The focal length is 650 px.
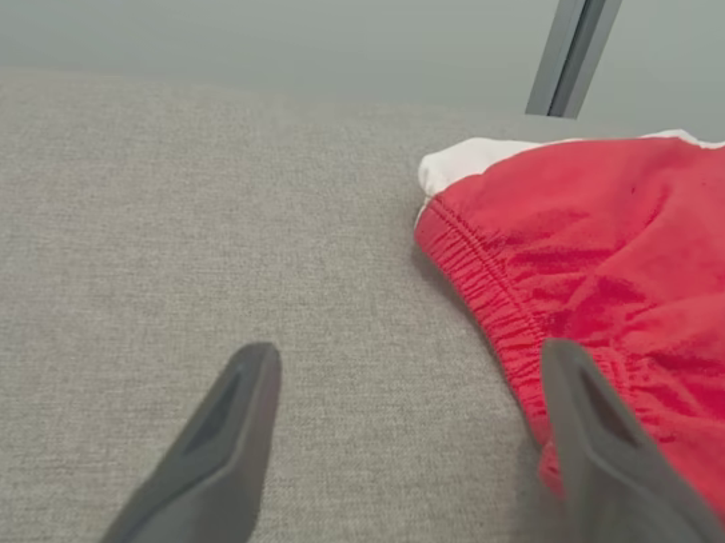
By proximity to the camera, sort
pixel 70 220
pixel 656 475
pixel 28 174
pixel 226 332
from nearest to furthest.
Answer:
pixel 656 475 → pixel 226 332 → pixel 70 220 → pixel 28 174

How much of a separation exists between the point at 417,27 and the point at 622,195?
452 mm

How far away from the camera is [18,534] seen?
0.494 ft

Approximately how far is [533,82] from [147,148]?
510 mm

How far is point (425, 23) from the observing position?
2.125ft

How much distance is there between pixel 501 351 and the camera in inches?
8.10

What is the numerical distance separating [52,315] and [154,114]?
0.502ft

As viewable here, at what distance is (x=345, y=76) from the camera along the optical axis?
0.670 metres

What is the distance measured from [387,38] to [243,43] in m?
0.137

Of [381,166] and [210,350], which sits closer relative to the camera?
[210,350]

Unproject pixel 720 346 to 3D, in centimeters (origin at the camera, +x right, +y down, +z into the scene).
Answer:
(10.5, 2.2, 18.2)

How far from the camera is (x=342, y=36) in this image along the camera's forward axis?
25.44 inches

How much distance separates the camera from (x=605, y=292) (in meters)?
0.203

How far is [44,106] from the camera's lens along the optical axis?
0.322 meters

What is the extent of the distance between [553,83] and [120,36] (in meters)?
0.432

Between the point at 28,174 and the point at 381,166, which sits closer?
the point at 28,174

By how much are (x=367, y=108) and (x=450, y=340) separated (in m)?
0.193

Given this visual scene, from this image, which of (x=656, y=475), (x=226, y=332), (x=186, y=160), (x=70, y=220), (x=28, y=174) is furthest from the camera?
(x=186, y=160)

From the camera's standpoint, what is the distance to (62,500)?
0.518 ft

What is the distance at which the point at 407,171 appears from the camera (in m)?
0.308

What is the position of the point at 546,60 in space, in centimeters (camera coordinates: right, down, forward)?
(19.4, -22.2, 68.9)

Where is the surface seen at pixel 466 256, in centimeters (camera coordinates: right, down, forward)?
(3.6, -0.5, 22.5)

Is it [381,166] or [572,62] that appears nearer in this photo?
[381,166]
